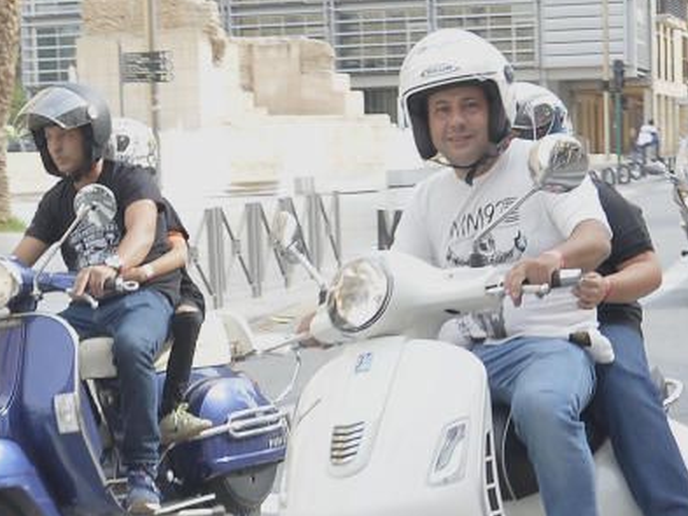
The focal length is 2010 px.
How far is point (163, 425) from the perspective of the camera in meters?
6.84

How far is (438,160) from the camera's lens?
4.81 m

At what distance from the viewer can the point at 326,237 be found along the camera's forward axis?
22759 mm

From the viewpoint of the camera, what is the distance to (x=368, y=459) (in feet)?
12.8

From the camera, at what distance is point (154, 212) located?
6896 millimetres

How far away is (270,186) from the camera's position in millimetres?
52330

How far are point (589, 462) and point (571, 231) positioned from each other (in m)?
0.61

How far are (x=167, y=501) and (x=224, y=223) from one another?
41.9 ft

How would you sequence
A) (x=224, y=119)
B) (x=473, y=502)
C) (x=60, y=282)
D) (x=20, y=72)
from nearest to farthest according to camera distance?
(x=473, y=502) → (x=60, y=282) → (x=224, y=119) → (x=20, y=72)

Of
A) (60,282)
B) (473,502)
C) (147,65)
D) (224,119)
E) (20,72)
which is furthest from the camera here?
(20,72)

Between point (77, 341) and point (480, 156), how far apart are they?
7.54 feet

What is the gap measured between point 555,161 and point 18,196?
41.4 metres

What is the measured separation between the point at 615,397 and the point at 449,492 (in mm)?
745

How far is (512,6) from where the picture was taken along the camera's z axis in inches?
3080

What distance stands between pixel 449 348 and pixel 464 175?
718 millimetres

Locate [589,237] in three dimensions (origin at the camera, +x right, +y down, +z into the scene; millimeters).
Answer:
(547, -48, 4482)

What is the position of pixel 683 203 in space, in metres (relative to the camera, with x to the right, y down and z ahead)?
(2.84, -0.46, 16.73)

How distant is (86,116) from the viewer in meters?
6.74

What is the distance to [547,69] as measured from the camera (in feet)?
255

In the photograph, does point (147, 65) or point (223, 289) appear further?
point (147, 65)

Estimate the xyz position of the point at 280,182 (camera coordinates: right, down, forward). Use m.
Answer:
(-1.59, -1.91, 51.83)

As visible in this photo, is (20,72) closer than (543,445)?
No

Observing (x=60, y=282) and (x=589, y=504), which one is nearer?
(x=589, y=504)
